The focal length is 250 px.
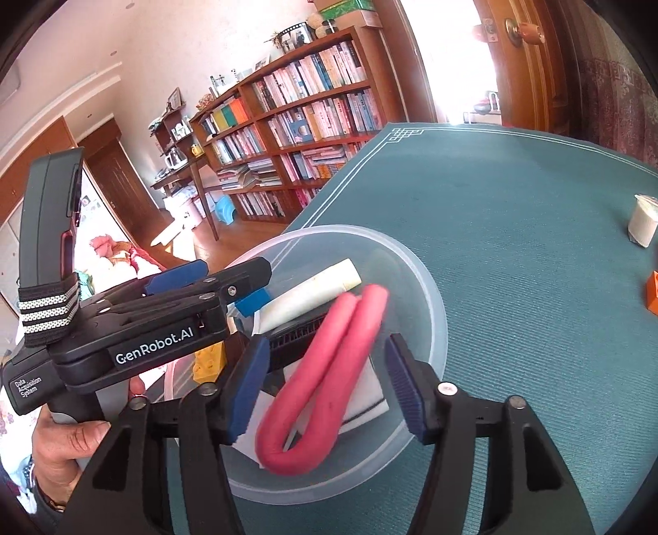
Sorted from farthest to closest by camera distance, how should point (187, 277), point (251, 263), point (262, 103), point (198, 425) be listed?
point (262, 103) > point (187, 277) > point (251, 263) > point (198, 425)

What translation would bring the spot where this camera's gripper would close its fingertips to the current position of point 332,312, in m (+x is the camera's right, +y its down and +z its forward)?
(0.004, -0.015, 0.016)

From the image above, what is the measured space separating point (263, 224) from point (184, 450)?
2051 millimetres

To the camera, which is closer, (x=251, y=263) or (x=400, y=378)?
(x=400, y=378)

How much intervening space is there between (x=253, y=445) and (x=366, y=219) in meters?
0.24

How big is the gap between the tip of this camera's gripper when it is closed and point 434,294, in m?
0.07

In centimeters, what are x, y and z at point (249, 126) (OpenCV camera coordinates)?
(-49.2, -96.6, 140.5)

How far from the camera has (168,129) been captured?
1.85 m

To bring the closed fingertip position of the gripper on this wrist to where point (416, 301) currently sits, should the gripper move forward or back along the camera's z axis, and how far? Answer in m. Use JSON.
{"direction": "forward", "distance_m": 0.021}

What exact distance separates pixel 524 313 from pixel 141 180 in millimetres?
5558

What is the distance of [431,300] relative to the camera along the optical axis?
0.14 m

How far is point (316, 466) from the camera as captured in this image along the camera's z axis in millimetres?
91

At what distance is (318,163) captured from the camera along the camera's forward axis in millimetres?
1351

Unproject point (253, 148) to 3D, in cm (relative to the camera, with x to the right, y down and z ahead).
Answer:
(-49.3, -87.2, 155.6)

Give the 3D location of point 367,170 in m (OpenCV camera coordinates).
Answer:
(0.065, -0.159, 0.362)

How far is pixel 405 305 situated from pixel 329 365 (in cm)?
6.8

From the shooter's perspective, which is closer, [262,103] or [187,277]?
[187,277]

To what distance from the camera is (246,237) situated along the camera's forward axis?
1.94 meters

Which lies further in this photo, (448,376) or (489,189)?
(489,189)

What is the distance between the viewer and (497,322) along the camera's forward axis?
143 mm

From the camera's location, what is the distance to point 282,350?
0.16 metres

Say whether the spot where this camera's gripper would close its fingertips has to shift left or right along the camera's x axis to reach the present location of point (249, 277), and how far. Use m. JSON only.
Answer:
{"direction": "left", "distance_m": 0.042}

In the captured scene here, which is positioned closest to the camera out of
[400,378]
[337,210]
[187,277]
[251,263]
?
[400,378]

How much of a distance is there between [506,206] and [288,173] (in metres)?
1.49

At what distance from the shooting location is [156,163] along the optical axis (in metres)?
3.00

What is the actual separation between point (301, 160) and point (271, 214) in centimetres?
65.7

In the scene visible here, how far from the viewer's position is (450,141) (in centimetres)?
34.7
